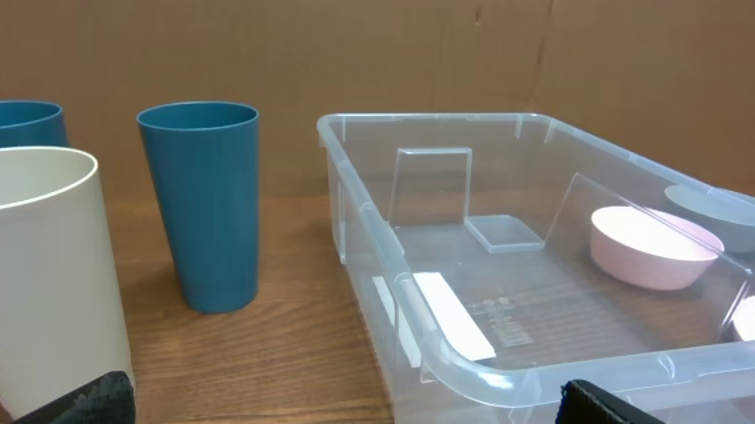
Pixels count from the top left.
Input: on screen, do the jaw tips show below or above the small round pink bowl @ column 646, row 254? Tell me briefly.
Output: The jaw tips appear below the small round pink bowl @ column 646, row 254 in the frame.
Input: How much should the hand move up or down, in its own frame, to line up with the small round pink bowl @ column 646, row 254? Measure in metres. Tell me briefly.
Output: Go 0.101 m down.
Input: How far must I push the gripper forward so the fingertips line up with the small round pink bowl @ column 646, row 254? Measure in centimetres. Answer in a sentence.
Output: Measured along the approach axis, the fingertips are short of the small round pink bowl @ column 646, row 254 by 25.8 cm.
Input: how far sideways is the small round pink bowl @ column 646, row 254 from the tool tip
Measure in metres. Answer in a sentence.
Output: The side offset from the fingertips to the small round pink bowl @ column 646, row 254 works out to 0.256 m right.
